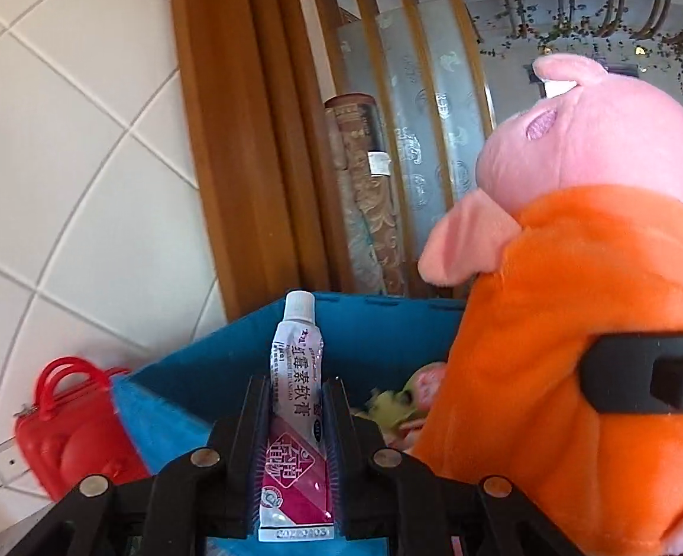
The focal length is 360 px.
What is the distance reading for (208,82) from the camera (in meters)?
0.742

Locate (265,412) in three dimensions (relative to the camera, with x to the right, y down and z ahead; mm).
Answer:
(-22, 40, 100)

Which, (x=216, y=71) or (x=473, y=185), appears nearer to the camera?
(x=216, y=71)

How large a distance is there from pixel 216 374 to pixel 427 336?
35.4cm

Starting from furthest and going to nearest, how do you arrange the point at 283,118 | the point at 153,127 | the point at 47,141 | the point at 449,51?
the point at 449,51 → the point at 283,118 → the point at 153,127 → the point at 47,141

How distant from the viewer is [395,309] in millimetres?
590

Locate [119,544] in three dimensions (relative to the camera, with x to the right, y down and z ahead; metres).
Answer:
(-0.045, 0.057, 0.050)

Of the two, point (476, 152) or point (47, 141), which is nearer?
point (47, 141)

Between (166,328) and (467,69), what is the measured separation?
1442mm

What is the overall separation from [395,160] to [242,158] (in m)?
0.817

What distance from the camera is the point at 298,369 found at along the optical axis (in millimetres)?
122

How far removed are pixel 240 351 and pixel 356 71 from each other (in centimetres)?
140.5

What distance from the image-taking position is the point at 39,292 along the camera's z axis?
20.47 inches

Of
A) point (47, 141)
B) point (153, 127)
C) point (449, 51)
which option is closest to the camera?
point (47, 141)

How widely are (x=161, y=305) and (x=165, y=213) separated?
0.221 meters

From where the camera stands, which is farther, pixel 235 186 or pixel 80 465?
pixel 235 186

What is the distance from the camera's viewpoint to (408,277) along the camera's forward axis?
1.636 metres

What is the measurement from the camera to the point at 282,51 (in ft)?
2.984

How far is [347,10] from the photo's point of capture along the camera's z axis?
1.569 meters

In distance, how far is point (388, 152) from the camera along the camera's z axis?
1443 millimetres

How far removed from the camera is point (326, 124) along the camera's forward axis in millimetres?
1108

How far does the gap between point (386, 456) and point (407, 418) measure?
351 millimetres

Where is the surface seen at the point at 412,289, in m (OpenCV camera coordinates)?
(0.325, 0.052, 1.639)
